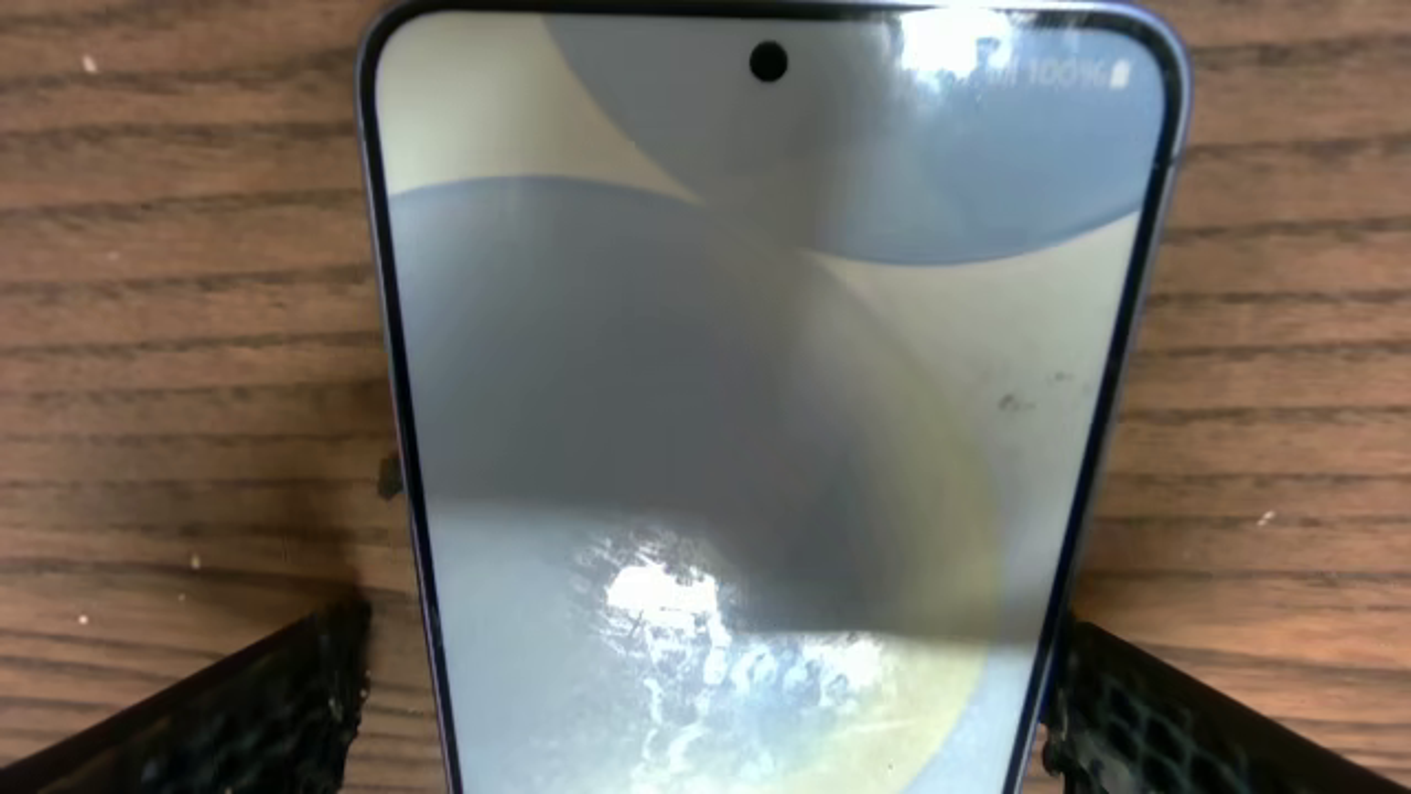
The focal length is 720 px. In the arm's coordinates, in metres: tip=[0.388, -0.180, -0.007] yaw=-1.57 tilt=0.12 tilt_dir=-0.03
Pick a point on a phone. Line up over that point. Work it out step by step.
Phone: at (766, 223)
Where the gripper would land: (700, 652)
Gap right in the image ≈ 0.006 m
Gap up in the image ≈ 0.057 m
Image right, in the arm's axes = (cos(yaw), sin(yaw)) = (cos(-1.57), sin(-1.57)) = (0.001, -1.000)
Image up, in the arm's axes = (-sin(yaw), cos(yaw)) = (1.000, 0.001)
Move = gap right · image right + gap up · image up = 0.006 · (0.001, -1.000) + 0.057 · (1.000, 0.001) = (0.057, -0.006) m
Target = tip + move = (0.388, -0.180) + (0.057, -0.006) = (0.445, -0.186) m
Length of the move = √(0.057² + (-0.006)²) = 0.057 m
Lined up before the move (within 0.02 m)? 0.057 ≥ 0.02, so no
